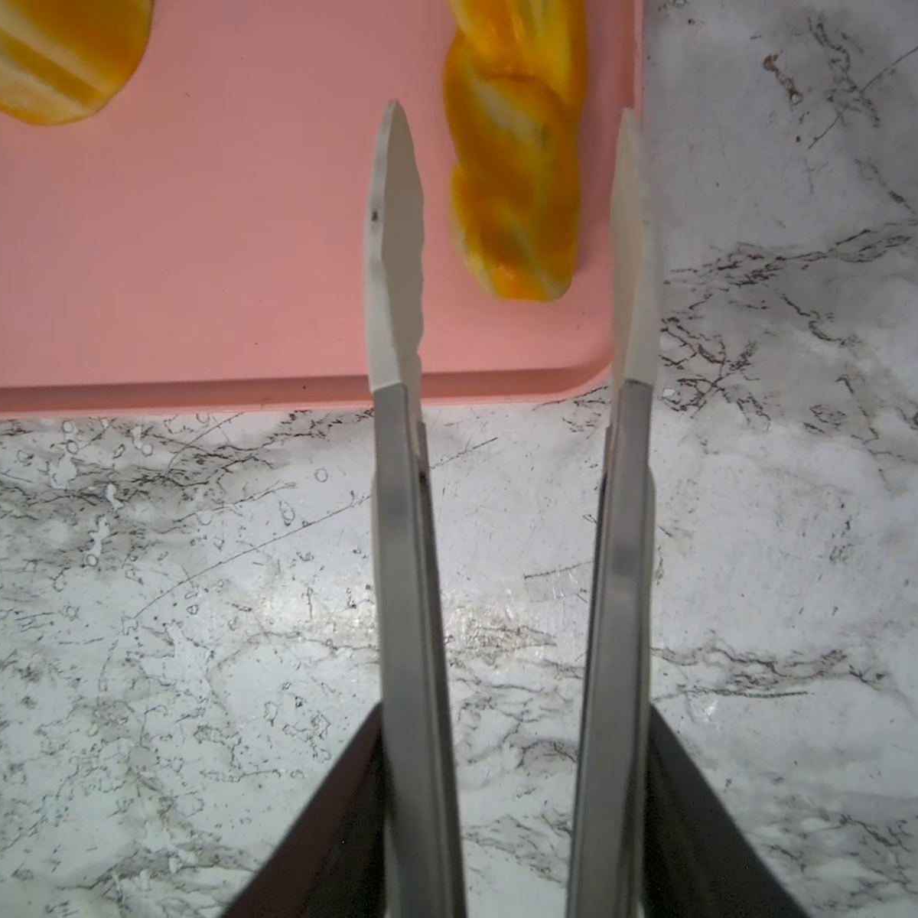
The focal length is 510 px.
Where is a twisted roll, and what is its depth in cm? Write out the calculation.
Position in the image: (518, 52)
Edge pixels: (455, 150), (576, 150)
Apparent size = 576 − 455 = 121 px
Actual size ≈ 3.9 cm
Distance = focal length × actual size ÷ apparent size = 510 × 3.9 ÷ 121 = 16.4 cm
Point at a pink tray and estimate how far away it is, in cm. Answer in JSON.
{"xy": [120, 262], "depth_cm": 20.2}
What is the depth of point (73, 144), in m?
0.195
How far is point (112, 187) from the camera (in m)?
0.197
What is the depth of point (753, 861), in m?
0.062
